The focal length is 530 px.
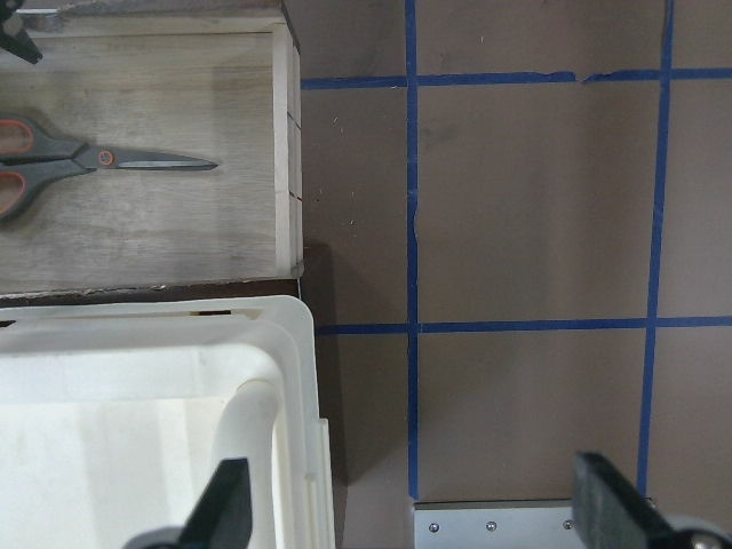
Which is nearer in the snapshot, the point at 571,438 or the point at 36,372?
the point at 36,372

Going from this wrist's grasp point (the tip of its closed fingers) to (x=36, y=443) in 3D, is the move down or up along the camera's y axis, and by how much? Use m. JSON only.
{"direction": "down", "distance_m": 0.035}

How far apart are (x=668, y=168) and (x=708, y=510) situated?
363 millimetres

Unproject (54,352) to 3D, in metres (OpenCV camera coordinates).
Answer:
(-0.130, 0.032, 0.220)

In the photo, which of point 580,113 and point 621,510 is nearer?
point 621,510

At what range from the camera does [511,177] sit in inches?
20.16

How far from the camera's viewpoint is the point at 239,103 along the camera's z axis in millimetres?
392

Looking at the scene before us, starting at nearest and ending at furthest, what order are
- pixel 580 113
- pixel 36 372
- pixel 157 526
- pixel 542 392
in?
pixel 36 372 → pixel 157 526 → pixel 580 113 → pixel 542 392

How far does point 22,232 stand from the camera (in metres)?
0.40

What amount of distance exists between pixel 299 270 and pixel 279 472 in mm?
159

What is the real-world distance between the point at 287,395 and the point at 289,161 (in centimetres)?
18.2

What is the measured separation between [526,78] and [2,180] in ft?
1.48

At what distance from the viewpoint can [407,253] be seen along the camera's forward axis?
0.52 m

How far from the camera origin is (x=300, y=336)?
10.90 inches

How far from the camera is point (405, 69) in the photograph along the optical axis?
19.64 inches

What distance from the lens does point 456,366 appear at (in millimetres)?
540

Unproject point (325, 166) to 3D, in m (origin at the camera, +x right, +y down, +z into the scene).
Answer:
(-0.041, -0.106, 0.513)

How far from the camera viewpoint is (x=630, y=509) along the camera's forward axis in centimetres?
11.5

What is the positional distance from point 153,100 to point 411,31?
0.24 meters

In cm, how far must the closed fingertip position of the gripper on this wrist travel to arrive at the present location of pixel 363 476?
42.7

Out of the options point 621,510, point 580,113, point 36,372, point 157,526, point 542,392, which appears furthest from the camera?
point 542,392

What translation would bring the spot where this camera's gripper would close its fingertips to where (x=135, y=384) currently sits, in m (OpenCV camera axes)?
(-0.109, -0.013, 0.060)

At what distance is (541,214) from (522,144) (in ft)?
0.23

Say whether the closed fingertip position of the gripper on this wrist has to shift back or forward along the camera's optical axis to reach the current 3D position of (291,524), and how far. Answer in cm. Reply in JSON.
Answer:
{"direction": "forward", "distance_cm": 7.2}

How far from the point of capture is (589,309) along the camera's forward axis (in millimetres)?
530

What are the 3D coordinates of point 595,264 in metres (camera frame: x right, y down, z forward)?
(0.224, -0.011, 0.523)
